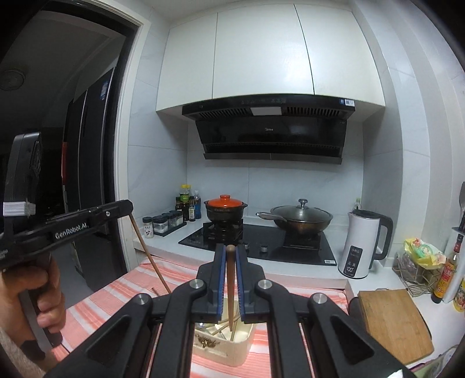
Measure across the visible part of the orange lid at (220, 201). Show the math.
True size ≈ 18.4 cm
Endpoints: (208, 201), (241, 201)
Apparent size = 241 − 208 = 33 px
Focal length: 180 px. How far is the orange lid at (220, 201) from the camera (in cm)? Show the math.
Depth = focal length × true size ÷ apparent size = 180 × 18.4 ÷ 33 = 100.4 cm
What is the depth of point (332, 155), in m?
0.89
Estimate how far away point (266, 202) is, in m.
1.18
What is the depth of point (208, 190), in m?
1.30
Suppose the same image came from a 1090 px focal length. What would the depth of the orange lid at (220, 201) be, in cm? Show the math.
Depth = focal length × true size ÷ apparent size = 1090 × 18.4 ÷ 33 = 607.8 cm
